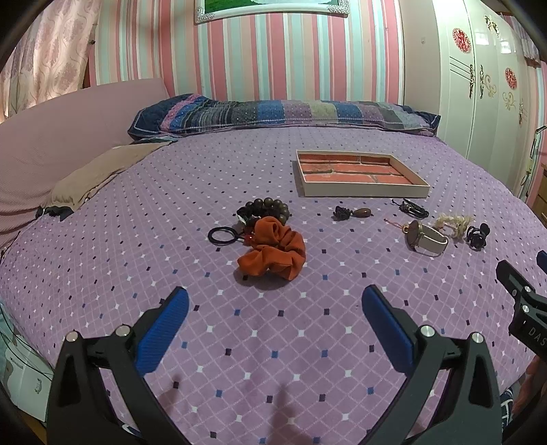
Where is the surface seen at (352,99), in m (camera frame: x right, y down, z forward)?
(0.716, -1.135, 1.570)

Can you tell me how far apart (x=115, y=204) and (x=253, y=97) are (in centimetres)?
160.8

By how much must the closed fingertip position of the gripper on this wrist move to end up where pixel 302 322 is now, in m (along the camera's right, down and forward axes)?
(0.033, 0.076, 0.088)

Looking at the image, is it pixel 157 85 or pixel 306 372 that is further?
pixel 157 85

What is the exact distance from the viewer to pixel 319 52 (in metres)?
1.345

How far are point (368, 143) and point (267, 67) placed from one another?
1.283 meters

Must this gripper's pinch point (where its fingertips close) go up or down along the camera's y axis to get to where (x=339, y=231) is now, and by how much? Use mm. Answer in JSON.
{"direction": "up", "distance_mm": 23}

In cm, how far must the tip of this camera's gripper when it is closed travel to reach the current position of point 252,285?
14.2

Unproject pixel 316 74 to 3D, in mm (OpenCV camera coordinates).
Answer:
(371, -1308, 1475)

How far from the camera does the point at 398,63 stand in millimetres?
1265

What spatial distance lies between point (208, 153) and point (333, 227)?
0.642 m

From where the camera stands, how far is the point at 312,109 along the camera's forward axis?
114.4 cm

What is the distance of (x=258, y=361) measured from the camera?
187 millimetres

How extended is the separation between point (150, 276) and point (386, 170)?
66.7 centimetres

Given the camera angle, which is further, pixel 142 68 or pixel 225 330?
pixel 142 68

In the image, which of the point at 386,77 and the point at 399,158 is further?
the point at 386,77

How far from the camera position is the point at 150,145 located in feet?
3.220

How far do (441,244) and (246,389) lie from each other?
0.343 m

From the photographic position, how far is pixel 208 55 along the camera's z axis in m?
1.390

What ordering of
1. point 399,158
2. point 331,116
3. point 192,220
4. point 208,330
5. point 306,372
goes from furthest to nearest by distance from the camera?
point 331,116 → point 399,158 → point 192,220 → point 208,330 → point 306,372

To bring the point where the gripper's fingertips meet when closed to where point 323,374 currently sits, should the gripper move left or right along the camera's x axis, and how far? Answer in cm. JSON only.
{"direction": "right", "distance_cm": 5.0}

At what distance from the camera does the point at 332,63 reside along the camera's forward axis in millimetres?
1394

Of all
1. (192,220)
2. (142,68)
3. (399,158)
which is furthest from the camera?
(142,68)

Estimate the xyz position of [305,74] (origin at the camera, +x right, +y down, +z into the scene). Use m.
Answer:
(0.278, -1.304, 1.488)

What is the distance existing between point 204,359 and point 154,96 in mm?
2013

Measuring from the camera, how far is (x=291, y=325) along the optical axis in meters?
0.218

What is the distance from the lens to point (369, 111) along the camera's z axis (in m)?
1.138
